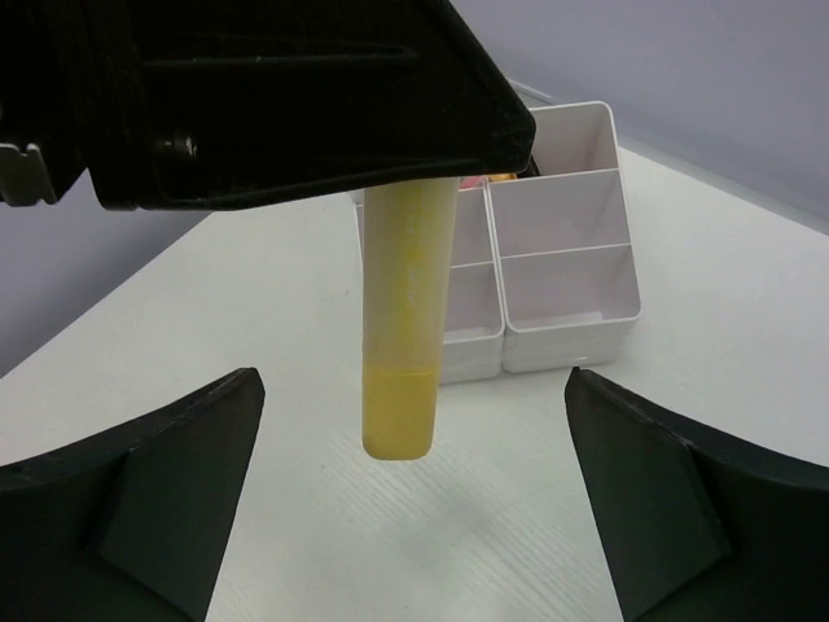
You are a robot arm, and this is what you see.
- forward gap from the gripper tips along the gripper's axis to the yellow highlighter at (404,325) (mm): 9
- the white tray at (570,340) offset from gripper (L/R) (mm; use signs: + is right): +113
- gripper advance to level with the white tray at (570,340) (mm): 140
